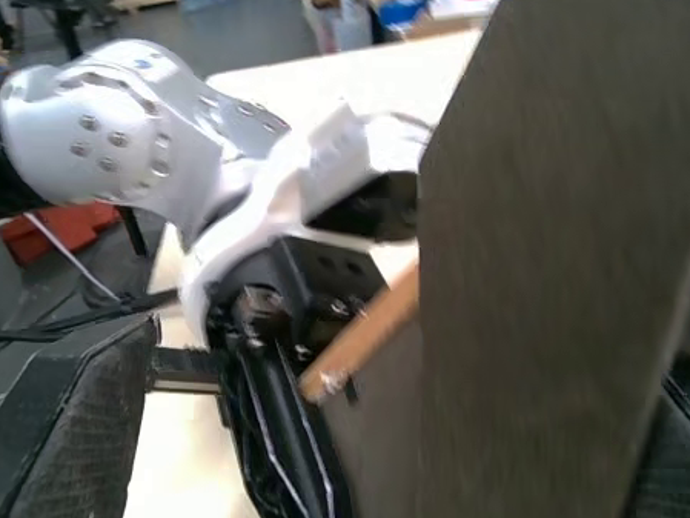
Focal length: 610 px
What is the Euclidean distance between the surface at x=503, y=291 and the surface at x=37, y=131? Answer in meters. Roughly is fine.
Straight line: 0.21 m.

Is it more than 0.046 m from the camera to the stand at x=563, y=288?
Yep

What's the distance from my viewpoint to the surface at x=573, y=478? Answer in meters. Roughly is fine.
Somewhere near 0.08 m.

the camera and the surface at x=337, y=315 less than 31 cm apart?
Yep

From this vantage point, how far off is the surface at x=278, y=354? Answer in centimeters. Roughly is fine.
About 16 cm from the camera.

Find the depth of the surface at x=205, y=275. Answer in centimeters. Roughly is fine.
The camera is 19 cm from the surface at x=205, y=275.

